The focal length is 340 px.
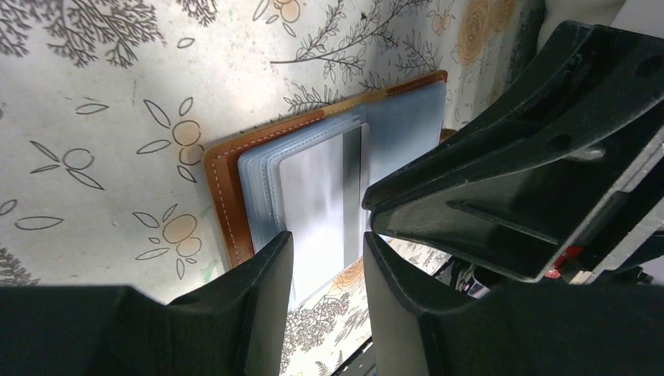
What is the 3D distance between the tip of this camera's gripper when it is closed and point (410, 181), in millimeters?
46

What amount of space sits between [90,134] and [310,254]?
0.108 meters

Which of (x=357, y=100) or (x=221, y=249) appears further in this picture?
(x=357, y=100)

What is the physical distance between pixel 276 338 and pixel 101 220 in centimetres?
6.6

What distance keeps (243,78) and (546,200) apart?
0.133 meters

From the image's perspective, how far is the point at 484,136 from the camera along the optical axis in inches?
5.89

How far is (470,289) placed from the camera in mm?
411

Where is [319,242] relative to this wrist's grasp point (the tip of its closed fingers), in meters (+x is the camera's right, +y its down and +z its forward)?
(-0.005, 0.008, 0.026)

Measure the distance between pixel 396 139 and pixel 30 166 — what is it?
6.13 inches

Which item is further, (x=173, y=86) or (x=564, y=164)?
(x=564, y=164)

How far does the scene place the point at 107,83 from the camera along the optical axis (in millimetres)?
93

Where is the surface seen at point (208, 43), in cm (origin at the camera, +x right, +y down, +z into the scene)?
(-4.0, -4.8, 10.8)

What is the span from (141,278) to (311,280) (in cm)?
8.6

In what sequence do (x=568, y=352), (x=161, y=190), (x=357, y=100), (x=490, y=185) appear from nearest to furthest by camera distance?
1. (x=568, y=352)
2. (x=161, y=190)
3. (x=490, y=185)
4. (x=357, y=100)

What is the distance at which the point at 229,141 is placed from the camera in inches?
4.93

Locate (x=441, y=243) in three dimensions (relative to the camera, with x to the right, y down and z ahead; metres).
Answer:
(0.049, 0.024, 0.153)

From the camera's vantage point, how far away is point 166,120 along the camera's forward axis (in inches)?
4.24

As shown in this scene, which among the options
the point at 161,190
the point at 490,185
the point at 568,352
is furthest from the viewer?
the point at 490,185

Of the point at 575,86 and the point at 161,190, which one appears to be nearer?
the point at 161,190

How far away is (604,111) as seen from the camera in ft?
0.380

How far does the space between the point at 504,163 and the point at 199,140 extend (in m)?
0.115

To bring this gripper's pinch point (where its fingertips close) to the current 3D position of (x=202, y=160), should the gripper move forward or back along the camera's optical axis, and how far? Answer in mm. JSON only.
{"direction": "back", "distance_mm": 28}

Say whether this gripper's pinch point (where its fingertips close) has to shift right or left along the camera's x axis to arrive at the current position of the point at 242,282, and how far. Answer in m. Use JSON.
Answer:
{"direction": "left", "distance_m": 0.021}

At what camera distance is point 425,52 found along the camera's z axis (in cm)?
19.1

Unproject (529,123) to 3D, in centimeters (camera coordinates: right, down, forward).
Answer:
(8.5, -3.0, 14.5)

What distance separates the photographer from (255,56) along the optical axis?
12.0cm

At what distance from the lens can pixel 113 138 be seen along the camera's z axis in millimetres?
99
